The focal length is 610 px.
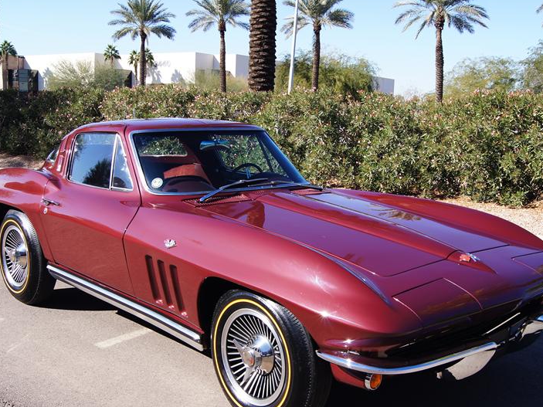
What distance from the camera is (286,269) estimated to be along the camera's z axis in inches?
118

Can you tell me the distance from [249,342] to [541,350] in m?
2.44

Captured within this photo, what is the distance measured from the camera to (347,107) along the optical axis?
1175cm

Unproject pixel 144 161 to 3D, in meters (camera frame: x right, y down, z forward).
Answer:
(-0.89, -0.30, 4.32)

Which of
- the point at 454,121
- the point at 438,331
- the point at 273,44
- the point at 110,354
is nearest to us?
the point at 438,331

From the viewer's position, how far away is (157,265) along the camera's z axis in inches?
146

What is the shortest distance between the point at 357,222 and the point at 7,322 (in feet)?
9.85

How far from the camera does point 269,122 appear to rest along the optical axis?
1221 centimetres

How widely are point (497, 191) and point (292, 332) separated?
8.17m

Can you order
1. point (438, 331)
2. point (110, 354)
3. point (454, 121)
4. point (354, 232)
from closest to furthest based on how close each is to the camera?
point (438, 331), point (354, 232), point (110, 354), point (454, 121)

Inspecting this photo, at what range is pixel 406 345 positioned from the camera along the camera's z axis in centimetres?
276

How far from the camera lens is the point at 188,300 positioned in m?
3.53

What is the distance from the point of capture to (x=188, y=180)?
423 cm

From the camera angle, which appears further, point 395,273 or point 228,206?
point 228,206

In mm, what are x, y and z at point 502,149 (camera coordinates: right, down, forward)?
(3801, -889, 10022)

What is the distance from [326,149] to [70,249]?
7.58 metres

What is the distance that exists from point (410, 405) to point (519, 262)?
3.41 ft

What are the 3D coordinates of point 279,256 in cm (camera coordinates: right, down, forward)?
(4, 27, 308)

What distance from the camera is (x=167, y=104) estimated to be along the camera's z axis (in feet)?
48.0

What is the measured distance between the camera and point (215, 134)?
183 inches

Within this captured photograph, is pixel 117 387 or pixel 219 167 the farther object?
pixel 219 167

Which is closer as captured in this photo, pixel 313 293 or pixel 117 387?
pixel 313 293

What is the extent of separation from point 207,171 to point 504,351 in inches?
90.7
